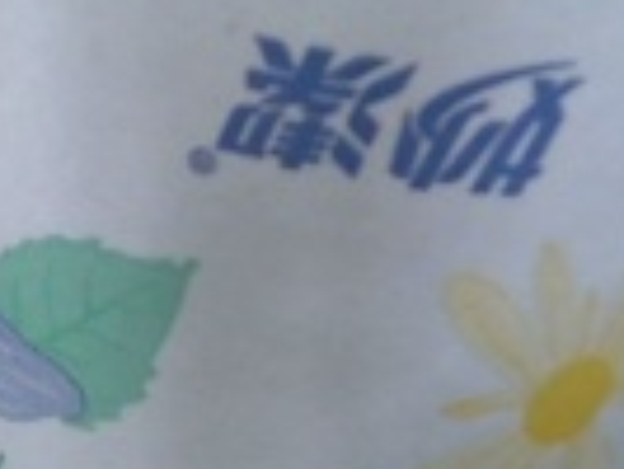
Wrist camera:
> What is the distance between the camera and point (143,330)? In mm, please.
59
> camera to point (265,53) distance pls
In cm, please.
5.2
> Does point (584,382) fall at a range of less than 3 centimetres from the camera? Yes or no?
no
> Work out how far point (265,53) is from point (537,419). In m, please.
0.029
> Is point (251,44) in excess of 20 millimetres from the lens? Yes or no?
yes
